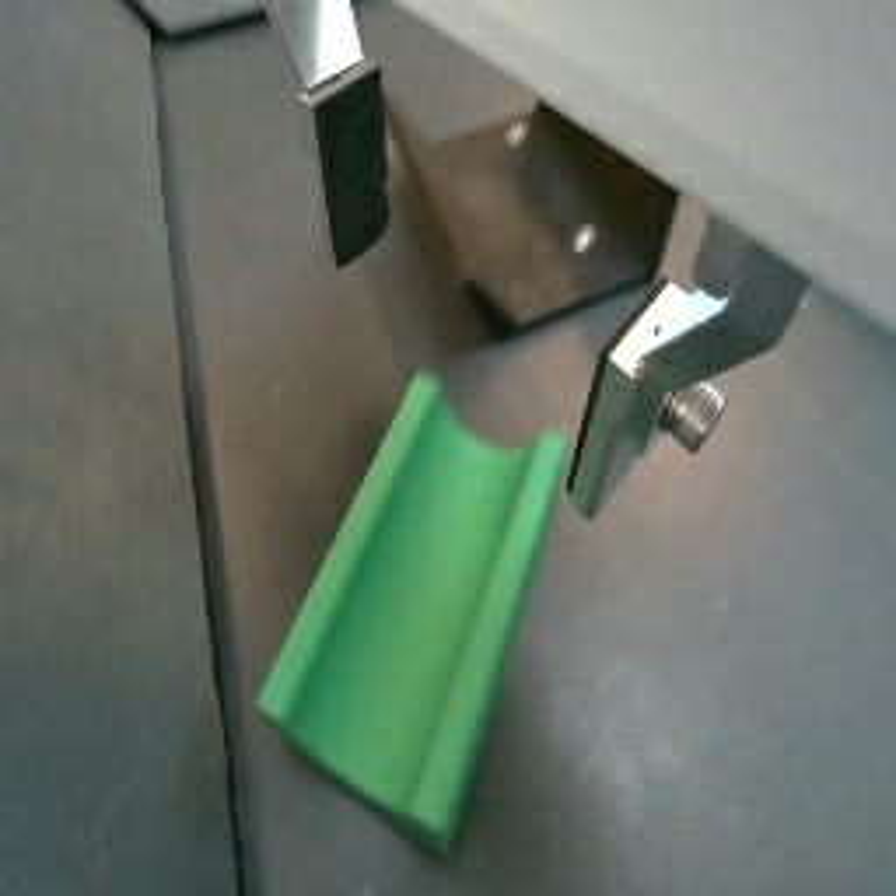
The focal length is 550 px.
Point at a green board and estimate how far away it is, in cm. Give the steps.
Pixel: (386, 677)
Edge pixels: (328, 564), (506, 646)
Size in the image = √((506 - 328)² + (646 - 564)²) = 196 px
Actual size ≈ 5.7 cm
Distance = focal length · actual size / size in the image = 550 · 5.7 / 196 = 16.0 cm
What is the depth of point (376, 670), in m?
0.170
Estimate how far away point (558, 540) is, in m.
0.208
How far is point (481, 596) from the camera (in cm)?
18.1
